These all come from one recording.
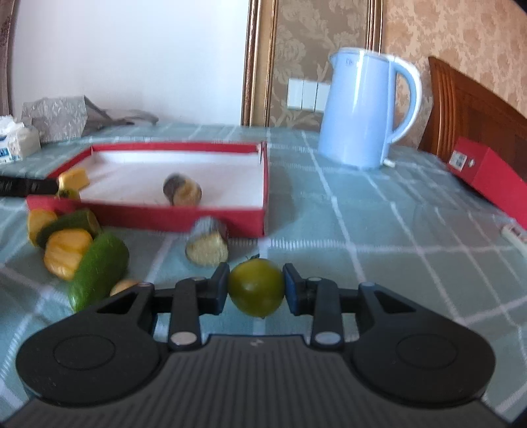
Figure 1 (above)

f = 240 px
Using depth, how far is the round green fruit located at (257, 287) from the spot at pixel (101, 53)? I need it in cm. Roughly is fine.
~103 centimetres

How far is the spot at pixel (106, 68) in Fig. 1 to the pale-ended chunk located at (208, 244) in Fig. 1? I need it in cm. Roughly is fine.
~93 centimetres

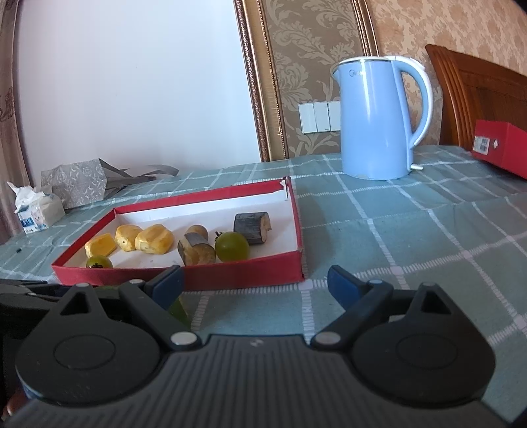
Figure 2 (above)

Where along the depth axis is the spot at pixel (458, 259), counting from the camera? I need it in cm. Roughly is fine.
~18 centimetres

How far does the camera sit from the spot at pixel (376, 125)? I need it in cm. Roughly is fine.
~39 centimetres

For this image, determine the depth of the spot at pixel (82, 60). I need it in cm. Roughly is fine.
~71 centimetres

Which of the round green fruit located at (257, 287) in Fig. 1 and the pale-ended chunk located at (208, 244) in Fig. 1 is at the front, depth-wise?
The round green fruit

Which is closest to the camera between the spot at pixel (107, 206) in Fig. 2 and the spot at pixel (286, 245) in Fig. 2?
The spot at pixel (286, 245) in Fig. 2

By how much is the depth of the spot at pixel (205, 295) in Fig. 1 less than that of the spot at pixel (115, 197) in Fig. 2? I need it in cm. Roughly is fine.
51 centimetres

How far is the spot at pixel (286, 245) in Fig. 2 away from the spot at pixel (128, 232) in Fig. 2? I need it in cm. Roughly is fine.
~22 centimetres

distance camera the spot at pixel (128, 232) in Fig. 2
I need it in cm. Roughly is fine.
~31 centimetres

